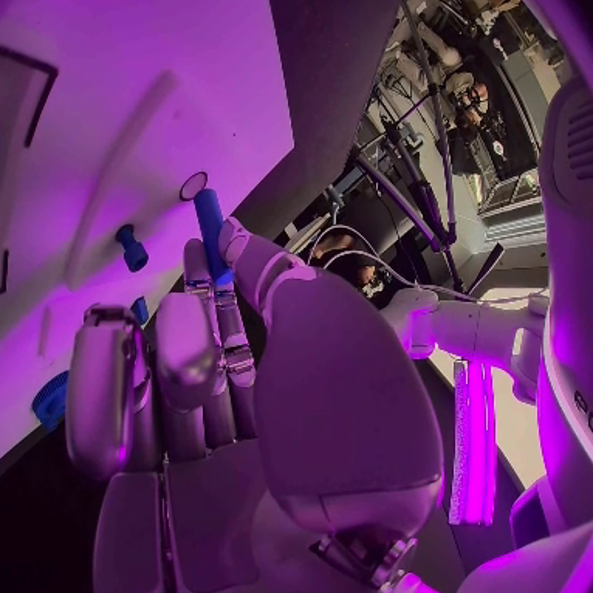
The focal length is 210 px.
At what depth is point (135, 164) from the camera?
7.5 cm

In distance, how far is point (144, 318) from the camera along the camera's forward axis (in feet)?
0.544

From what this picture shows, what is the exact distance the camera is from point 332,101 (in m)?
0.197

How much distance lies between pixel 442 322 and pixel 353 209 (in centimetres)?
118.5

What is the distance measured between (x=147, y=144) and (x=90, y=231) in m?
0.048

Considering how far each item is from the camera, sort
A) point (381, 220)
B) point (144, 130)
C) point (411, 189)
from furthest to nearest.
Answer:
point (381, 220) > point (411, 189) > point (144, 130)

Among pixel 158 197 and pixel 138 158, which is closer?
pixel 138 158

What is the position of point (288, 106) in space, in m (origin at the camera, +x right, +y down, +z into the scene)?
(-0.003, -0.132, 0.153)

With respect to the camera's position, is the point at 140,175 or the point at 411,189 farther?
the point at 411,189

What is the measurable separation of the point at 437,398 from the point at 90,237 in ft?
7.847

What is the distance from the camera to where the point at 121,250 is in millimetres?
105

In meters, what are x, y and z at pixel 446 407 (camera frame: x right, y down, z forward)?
(1.454, 0.806, 1.595)

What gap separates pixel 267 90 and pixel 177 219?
10.2cm

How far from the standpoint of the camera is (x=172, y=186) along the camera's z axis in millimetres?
113

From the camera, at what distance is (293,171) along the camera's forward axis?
296mm

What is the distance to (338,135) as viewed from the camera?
29.9 cm

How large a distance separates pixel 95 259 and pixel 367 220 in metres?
1.481

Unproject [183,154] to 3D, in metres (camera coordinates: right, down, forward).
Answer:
(-0.065, -0.070, 0.103)

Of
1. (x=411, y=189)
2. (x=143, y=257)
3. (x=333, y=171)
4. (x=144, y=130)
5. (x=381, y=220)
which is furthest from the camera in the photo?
(x=381, y=220)

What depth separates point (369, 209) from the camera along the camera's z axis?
1359 millimetres

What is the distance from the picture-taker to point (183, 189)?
0.405 feet

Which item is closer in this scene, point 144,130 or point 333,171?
point 144,130

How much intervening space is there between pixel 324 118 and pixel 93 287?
0.269 m
